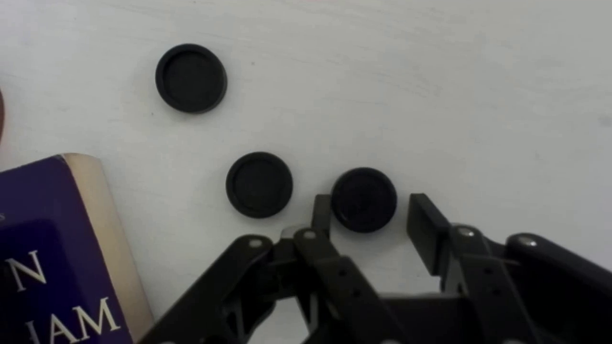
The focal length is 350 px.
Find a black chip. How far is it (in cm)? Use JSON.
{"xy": [260, 180], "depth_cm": 16.8}
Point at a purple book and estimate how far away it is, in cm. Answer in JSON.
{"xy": [73, 300], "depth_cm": 14.2}
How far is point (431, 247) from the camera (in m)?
0.15
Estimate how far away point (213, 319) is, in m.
0.09
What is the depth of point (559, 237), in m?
0.18
